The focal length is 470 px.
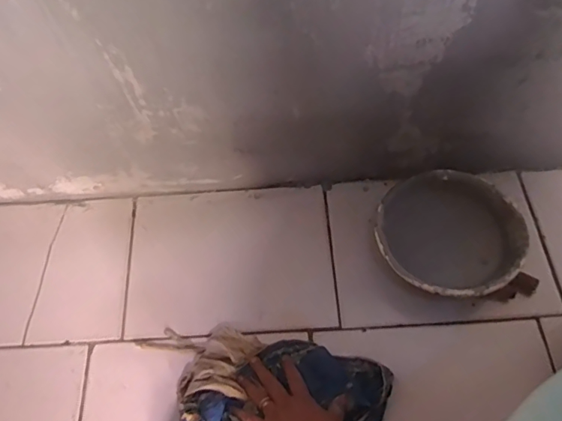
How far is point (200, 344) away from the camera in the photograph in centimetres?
66.7

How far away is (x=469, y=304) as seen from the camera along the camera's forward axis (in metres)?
0.692

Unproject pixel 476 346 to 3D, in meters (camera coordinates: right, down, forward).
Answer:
(0.276, 0.193, 0.675)

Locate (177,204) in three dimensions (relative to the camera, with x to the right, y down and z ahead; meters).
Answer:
(-0.175, -0.009, 0.788)

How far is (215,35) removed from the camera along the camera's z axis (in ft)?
1.732

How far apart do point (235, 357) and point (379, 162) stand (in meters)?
0.370

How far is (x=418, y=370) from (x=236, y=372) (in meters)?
0.251

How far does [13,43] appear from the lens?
51.4 cm

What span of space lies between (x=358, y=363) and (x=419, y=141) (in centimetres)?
34.0

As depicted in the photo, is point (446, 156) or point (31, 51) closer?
point (31, 51)

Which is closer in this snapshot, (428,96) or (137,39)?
(137,39)

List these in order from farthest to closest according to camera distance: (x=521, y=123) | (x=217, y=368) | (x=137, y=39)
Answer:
1. (x=521, y=123)
2. (x=217, y=368)
3. (x=137, y=39)

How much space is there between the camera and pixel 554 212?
74.7 centimetres

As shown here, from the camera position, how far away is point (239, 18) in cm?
51.0

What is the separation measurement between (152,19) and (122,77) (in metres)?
0.094

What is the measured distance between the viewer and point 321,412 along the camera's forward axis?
572 mm

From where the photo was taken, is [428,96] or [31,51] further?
[428,96]

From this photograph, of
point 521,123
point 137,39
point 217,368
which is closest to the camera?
point 137,39

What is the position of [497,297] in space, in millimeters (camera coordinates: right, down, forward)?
(309, 124, 685)

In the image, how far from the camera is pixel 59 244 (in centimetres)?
76.1

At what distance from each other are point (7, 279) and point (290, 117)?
0.515 m

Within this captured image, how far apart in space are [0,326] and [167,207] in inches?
12.04

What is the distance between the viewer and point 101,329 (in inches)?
27.01
